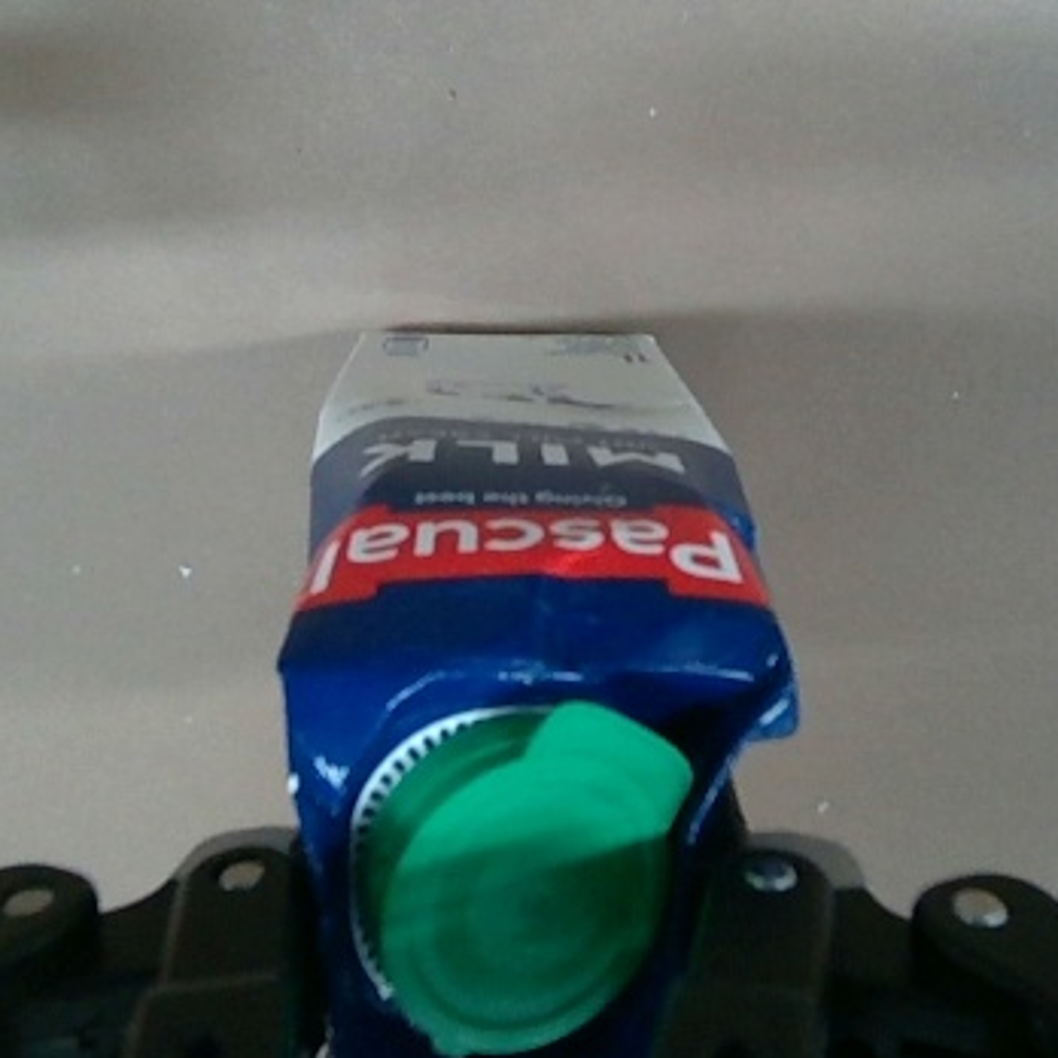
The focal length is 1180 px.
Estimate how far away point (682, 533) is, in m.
0.138
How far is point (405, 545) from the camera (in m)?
0.132
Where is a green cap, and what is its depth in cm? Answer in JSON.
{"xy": [515, 861], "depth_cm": 11.3}
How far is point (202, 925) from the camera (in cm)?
10.8
